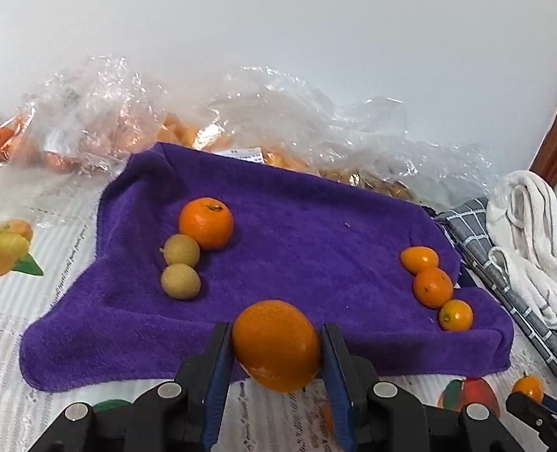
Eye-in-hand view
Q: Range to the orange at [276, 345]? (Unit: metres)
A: around 0.098 meters
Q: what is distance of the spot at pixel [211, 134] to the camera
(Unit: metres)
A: around 0.322 meters
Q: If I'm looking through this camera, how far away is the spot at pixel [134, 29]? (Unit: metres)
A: around 0.315 meters
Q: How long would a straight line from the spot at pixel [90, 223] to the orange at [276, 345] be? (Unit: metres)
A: around 0.208 meters
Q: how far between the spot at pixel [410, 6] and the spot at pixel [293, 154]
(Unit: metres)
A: around 0.289 meters
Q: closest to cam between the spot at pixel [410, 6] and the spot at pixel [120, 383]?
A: the spot at pixel [120, 383]
